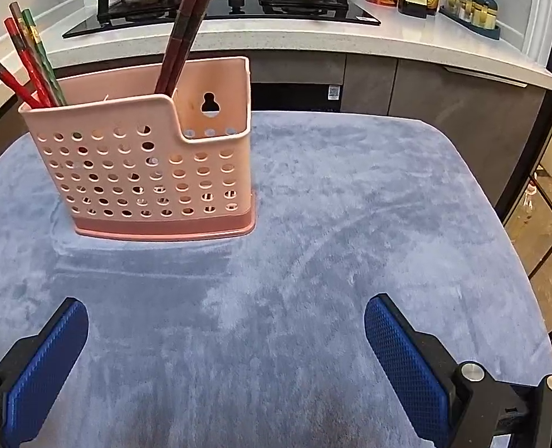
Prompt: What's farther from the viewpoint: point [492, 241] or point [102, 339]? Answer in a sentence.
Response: Between point [492, 241] and point [102, 339], the more distant from the lens is point [492, 241].

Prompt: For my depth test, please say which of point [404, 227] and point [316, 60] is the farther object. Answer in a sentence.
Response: Looking at point [404, 227] and point [316, 60], the one further back is point [316, 60].

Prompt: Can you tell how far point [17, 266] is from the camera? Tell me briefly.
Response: The camera's distance to point [17, 266] comes out to 0.271 metres.

